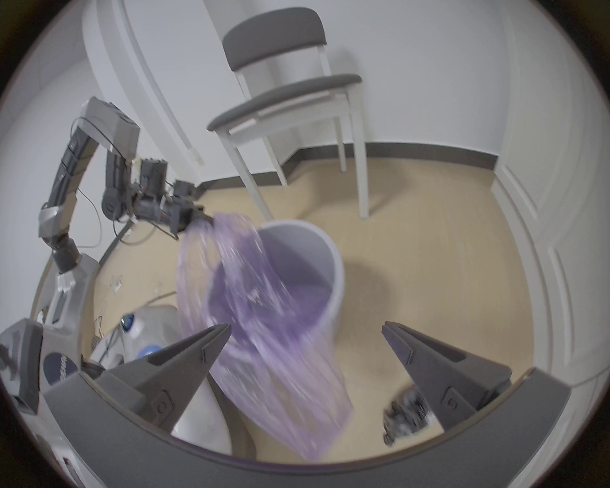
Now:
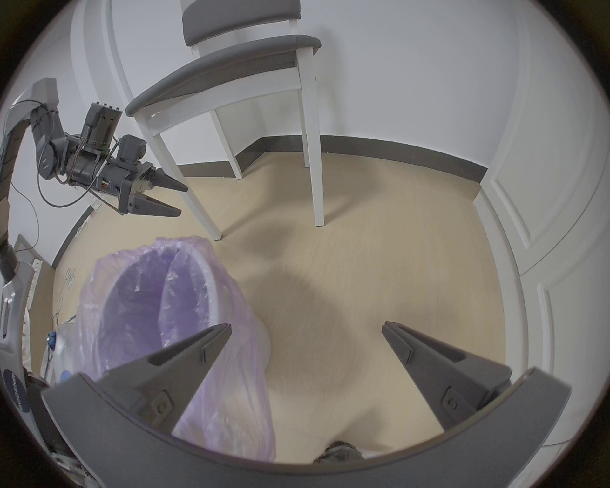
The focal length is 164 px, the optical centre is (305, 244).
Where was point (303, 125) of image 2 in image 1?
[339, 136]
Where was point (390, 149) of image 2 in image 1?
[414, 149]
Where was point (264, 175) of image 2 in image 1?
[307, 181]
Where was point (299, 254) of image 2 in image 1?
[352, 241]
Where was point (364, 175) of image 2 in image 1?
[394, 175]
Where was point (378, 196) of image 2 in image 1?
[409, 191]
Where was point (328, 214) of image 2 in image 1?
[370, 209]
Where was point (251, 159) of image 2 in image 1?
[291, 168]
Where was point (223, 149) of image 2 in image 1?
[270, 161]
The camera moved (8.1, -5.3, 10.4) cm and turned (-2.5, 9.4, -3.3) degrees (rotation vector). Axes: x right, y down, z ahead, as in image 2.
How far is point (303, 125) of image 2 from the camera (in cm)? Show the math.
Same point in image 1: (339, 136)
Lens distortion: too large to triangulate
Estimated depth ~ 55.7 cm
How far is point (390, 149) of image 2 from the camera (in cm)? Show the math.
Same point in image 1: (414, 149)
Lens distortion: too large to triangulate
Estimated depth ~ 64.6 cm
